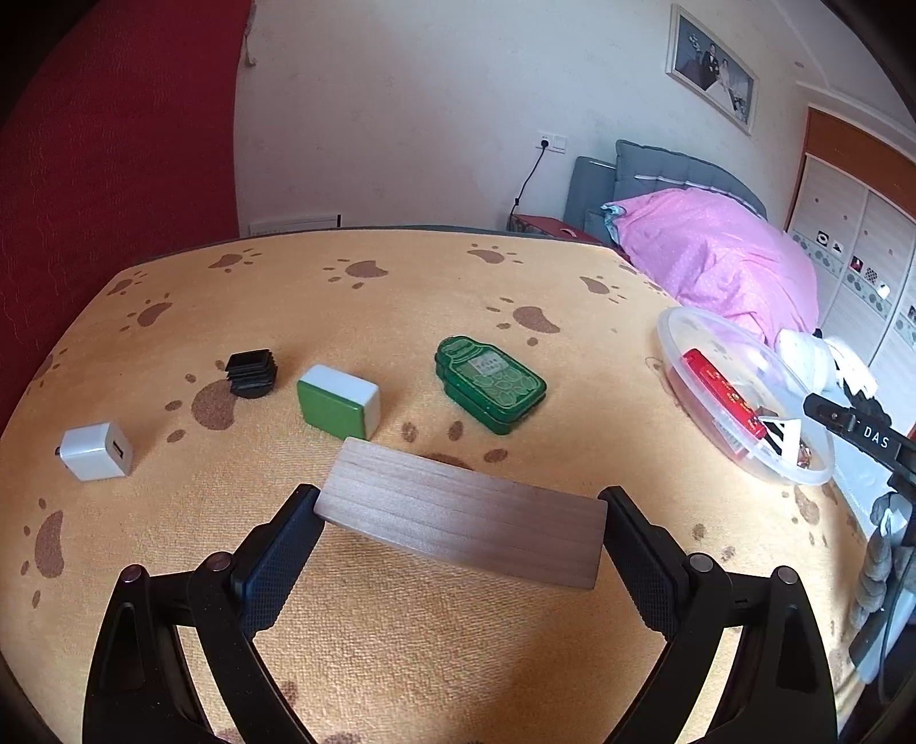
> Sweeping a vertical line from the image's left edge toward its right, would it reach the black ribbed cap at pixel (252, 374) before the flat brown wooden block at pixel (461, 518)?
Yes
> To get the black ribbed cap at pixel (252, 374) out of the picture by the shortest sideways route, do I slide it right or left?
Left
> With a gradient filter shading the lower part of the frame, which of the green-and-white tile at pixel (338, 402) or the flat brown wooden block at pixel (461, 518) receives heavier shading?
The flat brown wooden block
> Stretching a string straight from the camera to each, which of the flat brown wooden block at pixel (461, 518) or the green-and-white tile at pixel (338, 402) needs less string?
The flat brown wooden block
